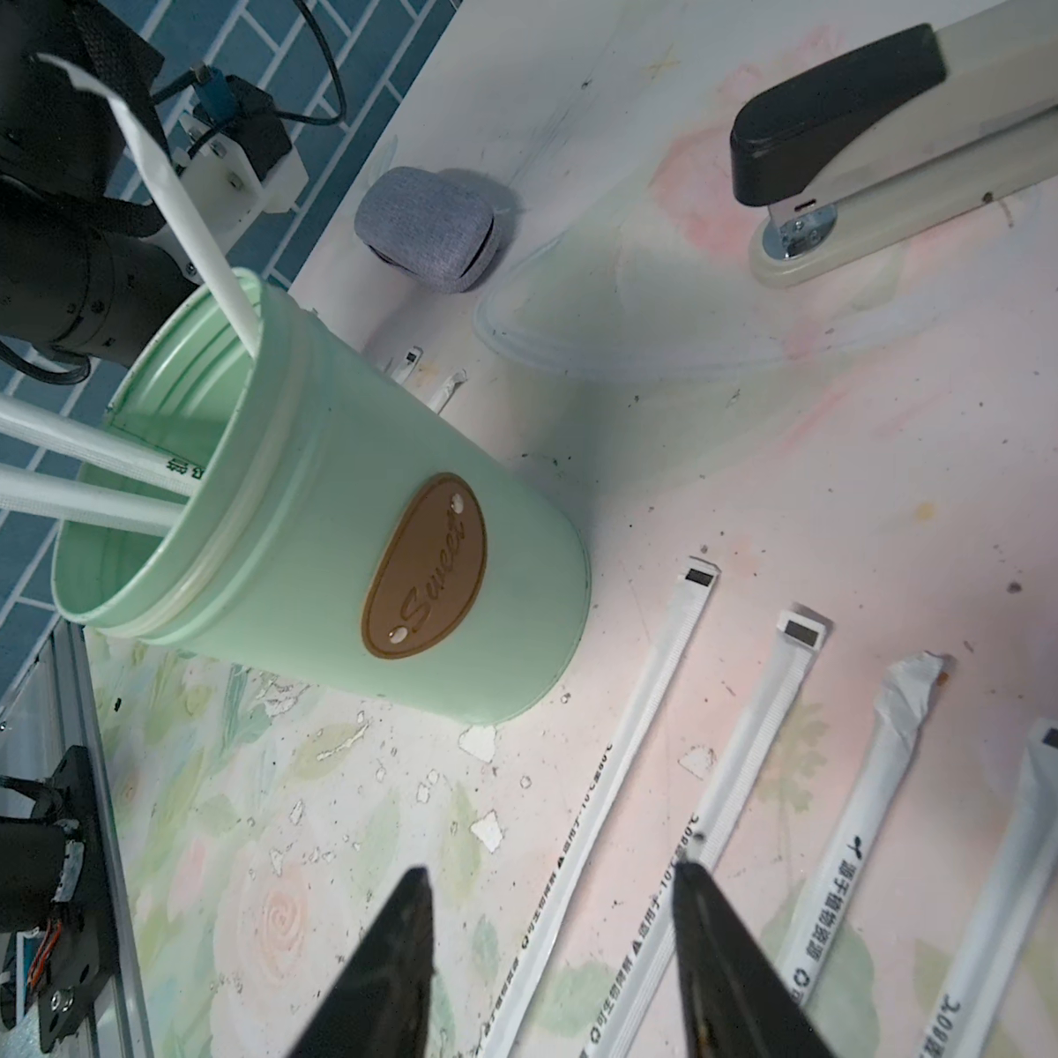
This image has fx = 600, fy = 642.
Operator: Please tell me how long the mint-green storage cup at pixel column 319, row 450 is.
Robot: 187 millimeters
